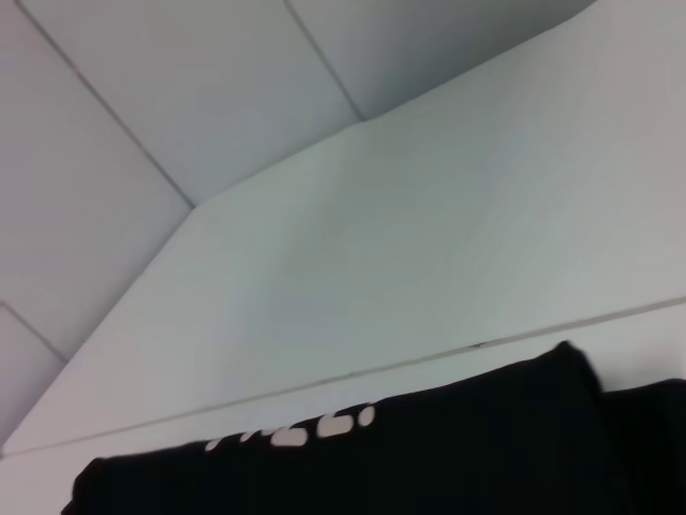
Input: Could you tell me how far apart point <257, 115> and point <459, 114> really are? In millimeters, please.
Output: 395mm
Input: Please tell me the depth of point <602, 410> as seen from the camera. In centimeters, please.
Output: 32.7cm
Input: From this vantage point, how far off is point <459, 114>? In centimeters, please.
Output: 81.2cm
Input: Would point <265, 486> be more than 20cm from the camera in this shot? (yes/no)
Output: Yes
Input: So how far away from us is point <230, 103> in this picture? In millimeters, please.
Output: 1072mm
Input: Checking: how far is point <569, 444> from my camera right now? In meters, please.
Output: 0.321m
